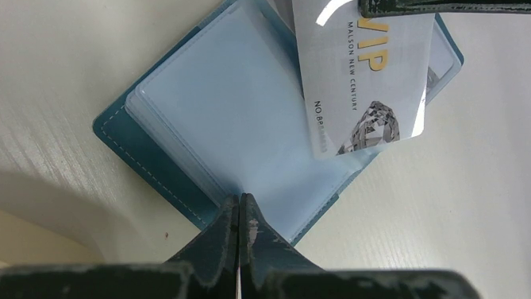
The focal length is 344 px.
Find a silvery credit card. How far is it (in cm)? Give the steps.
Position in the image: (359, 87)
Opposite edges: (299, 64), (429, 47)
Size in pixels = √((429 - 299)² + (64 - 47)²) = 131 px
Actual size ≈ 5.6 cm
Distance from the camera = focal length · actual size / size in pixels = 344 · 5.6 / 131 = 14.7 cm
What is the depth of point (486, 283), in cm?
21.6
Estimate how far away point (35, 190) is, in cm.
13.2
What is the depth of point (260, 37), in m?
0.141
